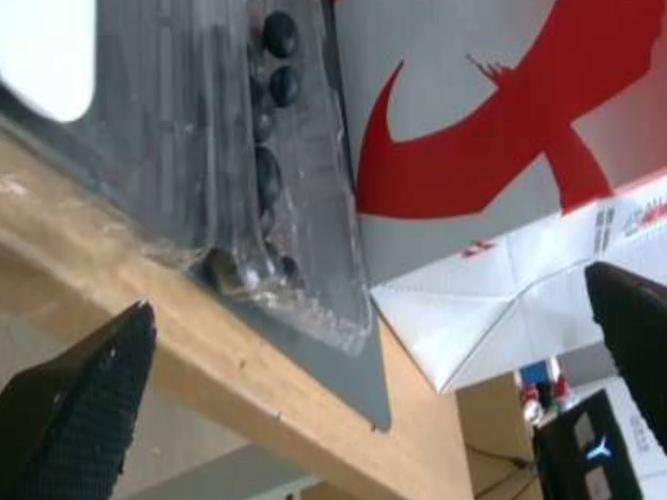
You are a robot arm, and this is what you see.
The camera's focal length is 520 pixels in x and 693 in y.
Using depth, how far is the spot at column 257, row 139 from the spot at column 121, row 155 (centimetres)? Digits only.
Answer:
9.4
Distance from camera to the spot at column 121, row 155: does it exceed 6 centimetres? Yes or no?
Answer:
yes
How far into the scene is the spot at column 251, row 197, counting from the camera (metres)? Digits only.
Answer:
0.192
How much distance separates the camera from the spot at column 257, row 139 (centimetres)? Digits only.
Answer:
23.0
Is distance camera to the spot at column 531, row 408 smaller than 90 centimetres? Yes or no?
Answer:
no
